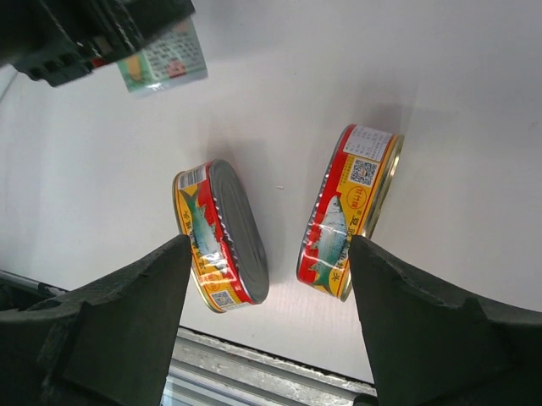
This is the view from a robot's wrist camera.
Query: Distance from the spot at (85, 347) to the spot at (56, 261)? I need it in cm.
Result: 47.8 cm.
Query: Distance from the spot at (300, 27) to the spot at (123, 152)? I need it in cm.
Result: 25.5 cm.
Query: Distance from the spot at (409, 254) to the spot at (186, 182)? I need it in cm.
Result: 21.5 cm.
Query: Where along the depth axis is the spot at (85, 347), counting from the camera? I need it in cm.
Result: 6.7 cm.
